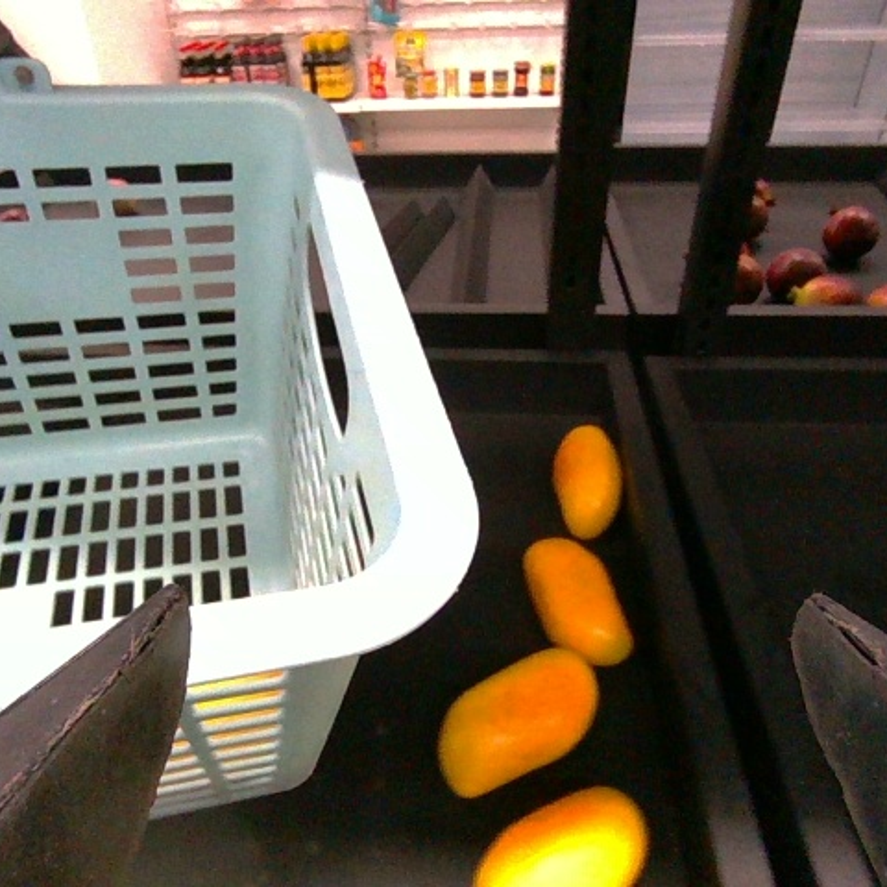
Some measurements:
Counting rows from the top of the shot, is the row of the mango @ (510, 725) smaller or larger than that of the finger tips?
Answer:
Larger.
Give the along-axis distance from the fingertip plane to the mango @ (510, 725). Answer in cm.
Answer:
23.1 cm.
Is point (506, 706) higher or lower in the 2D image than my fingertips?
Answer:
Lower.
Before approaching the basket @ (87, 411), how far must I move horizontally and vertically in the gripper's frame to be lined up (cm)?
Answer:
19.7 cm left, 11.1 cm down.
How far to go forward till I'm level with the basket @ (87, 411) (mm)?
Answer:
282 mm.
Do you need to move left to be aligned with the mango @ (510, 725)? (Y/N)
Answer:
N.
